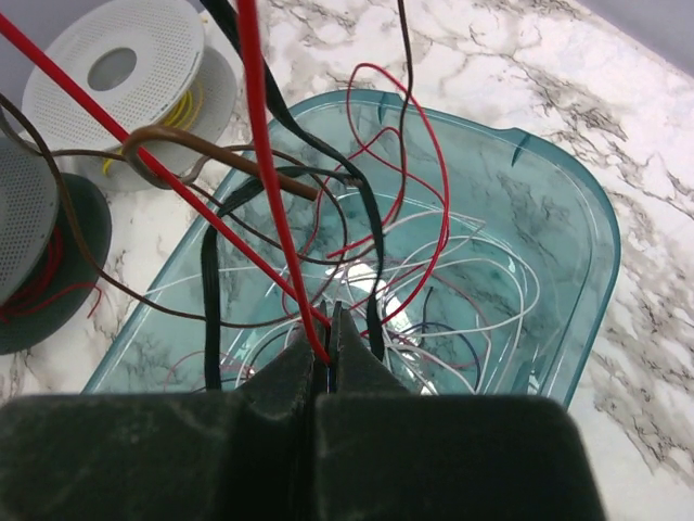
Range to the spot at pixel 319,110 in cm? 30.7
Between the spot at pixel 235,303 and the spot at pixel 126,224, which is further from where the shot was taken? spot at pixel 126,224
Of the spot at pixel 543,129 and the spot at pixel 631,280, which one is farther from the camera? spot at pixel 543,129
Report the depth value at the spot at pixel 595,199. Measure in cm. 23.9
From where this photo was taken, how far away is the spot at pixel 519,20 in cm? 40.3
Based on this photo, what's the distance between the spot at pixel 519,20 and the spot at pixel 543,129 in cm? 12.9
